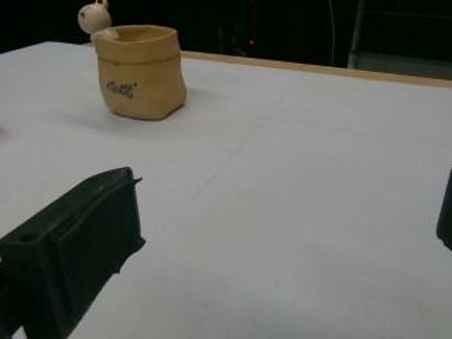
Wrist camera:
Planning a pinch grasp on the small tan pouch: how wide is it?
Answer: ~77 mm
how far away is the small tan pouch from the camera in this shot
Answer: ~284 mm
